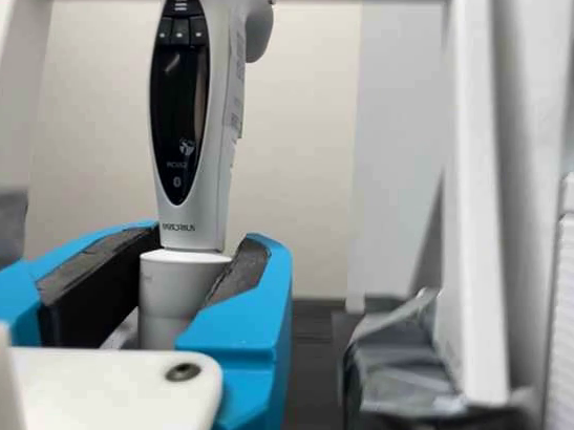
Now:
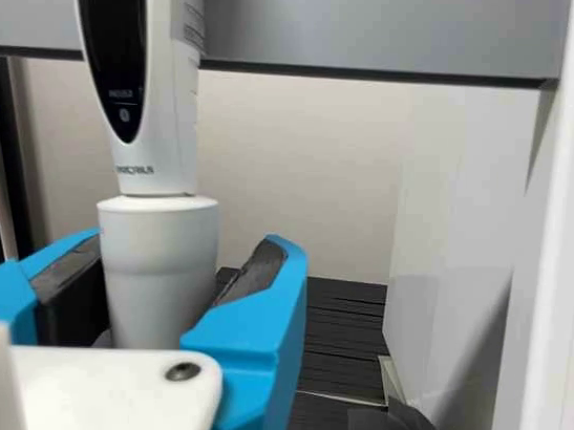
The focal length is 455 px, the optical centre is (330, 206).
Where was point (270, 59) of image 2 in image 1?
out of view
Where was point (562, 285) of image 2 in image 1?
[471, 75]
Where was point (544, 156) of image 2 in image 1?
[453, 18]
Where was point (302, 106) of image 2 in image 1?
[259, 146]
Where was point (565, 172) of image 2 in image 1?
[465, 18]
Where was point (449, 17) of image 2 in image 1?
out of view
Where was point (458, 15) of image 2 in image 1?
out of view
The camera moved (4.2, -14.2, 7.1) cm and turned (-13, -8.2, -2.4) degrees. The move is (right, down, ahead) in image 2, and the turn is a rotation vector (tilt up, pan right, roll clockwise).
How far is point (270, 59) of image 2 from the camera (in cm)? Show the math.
Same point in image 1: out of view, so can't triangulate
Depth by eye: about 16.0 cm
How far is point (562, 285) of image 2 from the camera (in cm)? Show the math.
Same point in image 1: (471, 75)
Lens distortion: small
With the camera's turn undone = (471, 75) rotated by (13, 8.2, 2.4) degrees = (574, -51)
Disparity in y = -51 - 285 = -336 px
Pixels from centre = -51 - 206 = -257 px
Depth = (focal length * move down - pixels from centre * move ahead) / disparity = (455 * (-14.2) - (-257) * 7.1) / (-336) = (-6461 - (-1824.7)) / (-336) = -4636.3 / (-336) = 13.8 cm
